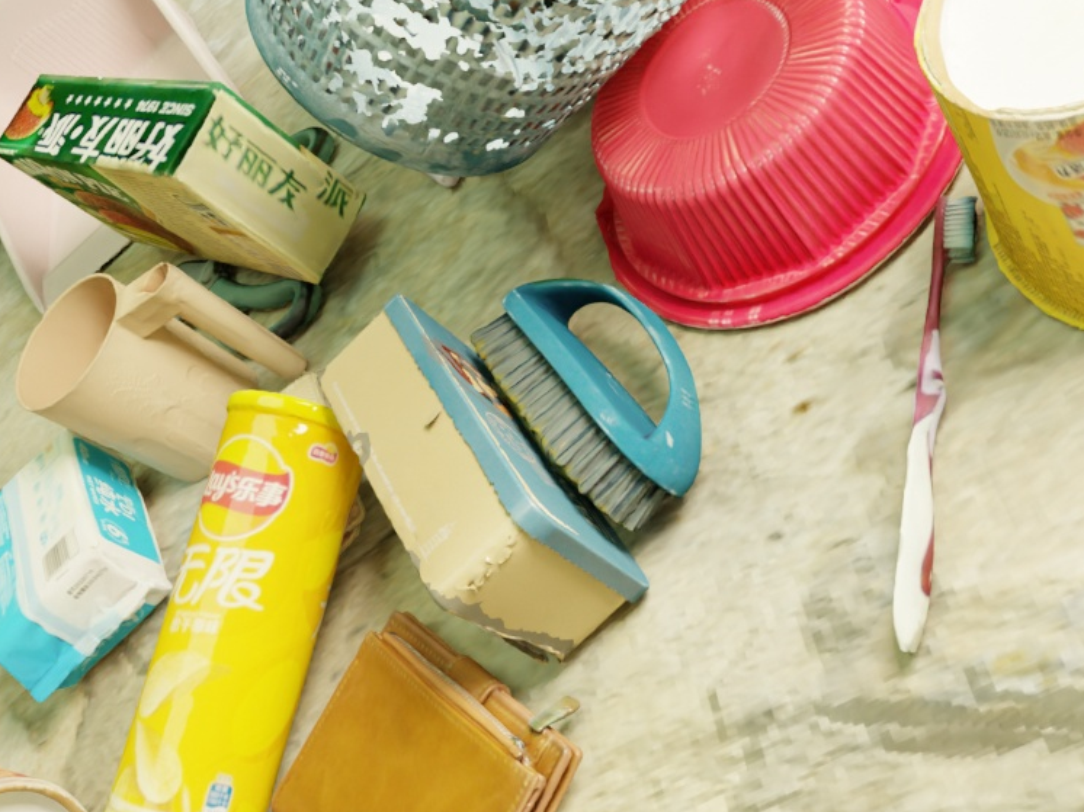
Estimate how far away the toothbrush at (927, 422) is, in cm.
49.0
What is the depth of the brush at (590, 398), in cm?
57.0
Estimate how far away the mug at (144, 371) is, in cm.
74.0
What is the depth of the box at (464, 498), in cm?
56.2
